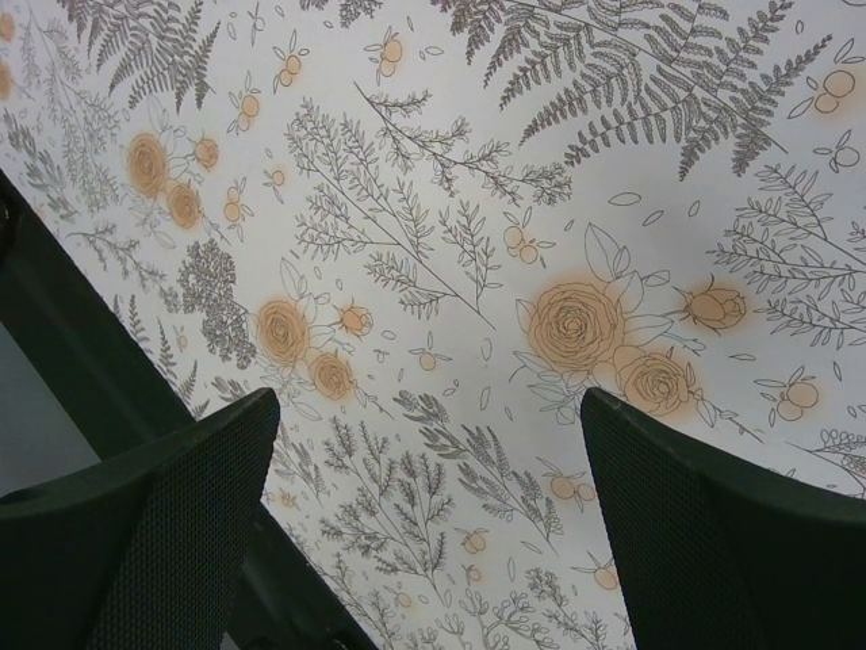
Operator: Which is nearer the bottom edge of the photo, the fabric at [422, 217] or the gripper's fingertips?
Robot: the gripper's fingertips
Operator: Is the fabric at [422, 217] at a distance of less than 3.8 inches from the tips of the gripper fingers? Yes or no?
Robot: no
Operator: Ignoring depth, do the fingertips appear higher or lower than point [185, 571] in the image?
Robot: higher
